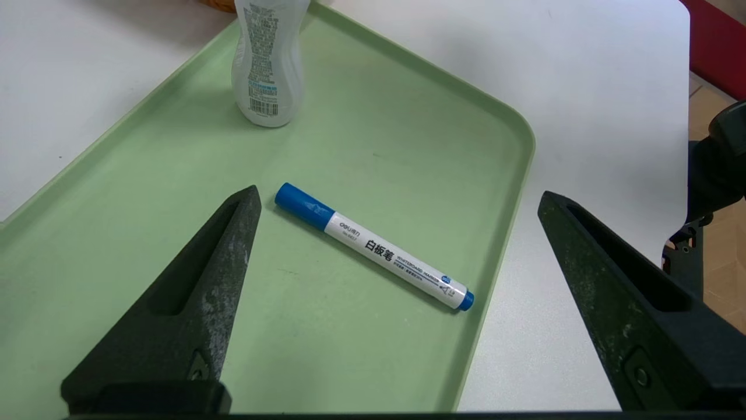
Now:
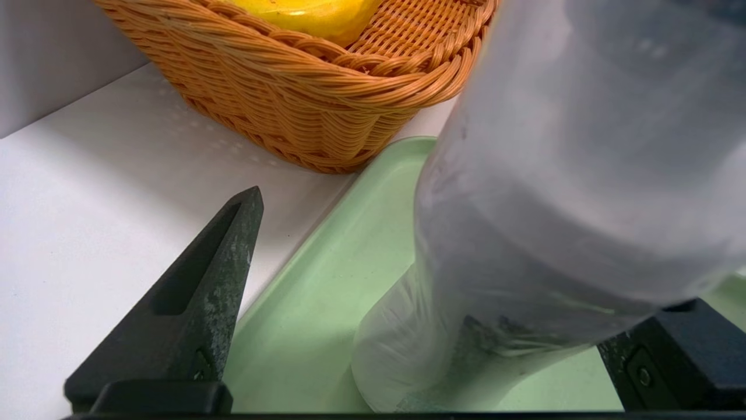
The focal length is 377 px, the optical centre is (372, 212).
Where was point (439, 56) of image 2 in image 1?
out of view
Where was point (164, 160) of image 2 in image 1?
out of view
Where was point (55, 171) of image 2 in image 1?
out of view
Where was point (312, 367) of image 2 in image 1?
[215, 102]
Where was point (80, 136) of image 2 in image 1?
out of view
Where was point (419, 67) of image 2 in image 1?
out of view
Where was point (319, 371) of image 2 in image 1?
[219, 104]
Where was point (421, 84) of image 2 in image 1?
out of view
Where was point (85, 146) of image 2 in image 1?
out of view
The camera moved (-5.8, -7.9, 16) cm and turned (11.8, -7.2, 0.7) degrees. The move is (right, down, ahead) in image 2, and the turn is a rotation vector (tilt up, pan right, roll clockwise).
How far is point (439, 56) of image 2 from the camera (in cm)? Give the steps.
Match in image 1: out of view, so can't triangulate
Estimated depth ≈ 12.7 cm
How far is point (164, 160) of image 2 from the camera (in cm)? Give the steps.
Match in image 1: out of view, so can't triangulate
Estimated depth ≈ 19.6 cm
